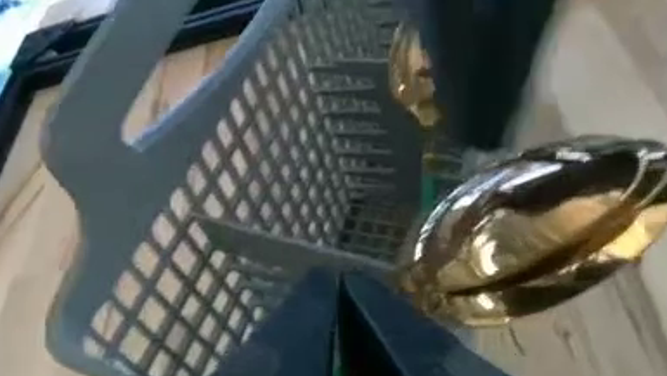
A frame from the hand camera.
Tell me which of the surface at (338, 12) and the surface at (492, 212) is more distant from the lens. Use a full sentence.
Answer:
Of the two, the surface at (338, 12) and the surface at (492, 212), the farther is the surface at (338, 12).
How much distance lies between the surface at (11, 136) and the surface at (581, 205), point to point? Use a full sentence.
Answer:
Between the surface at (11, 136) and the surface at (581, 205), the distance is 50.9 cm.
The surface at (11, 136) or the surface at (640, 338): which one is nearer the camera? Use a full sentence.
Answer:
Comparing the surface at (11, 136) with the surface at (640, 338), the nearer to the camera is the surface at (640, 338).
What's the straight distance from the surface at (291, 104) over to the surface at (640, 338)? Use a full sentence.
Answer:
Taking depth into account, the surface at (291, 104) and the surface at (640, 338) are 19.0 cm apart.
